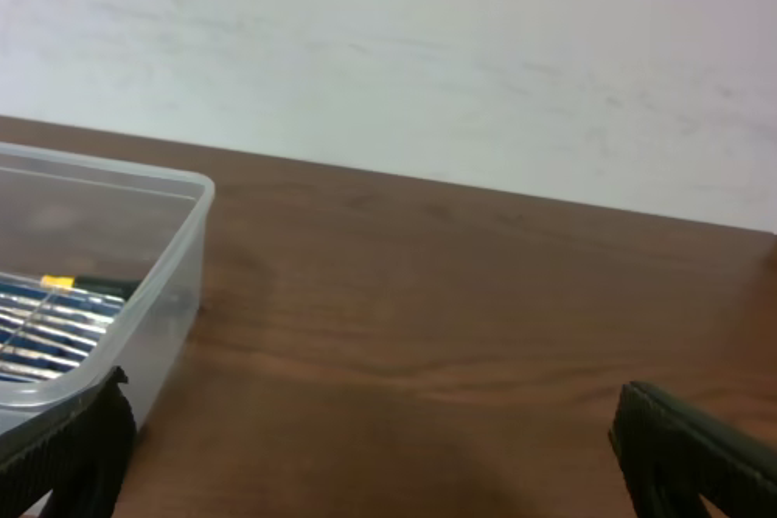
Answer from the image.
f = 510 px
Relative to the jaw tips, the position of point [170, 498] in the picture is lower.
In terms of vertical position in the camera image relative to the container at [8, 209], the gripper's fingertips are further down.
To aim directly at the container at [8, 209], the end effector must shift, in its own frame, down.
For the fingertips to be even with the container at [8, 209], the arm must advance 23 centimetres.
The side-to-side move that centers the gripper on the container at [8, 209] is 24 centimetres left.
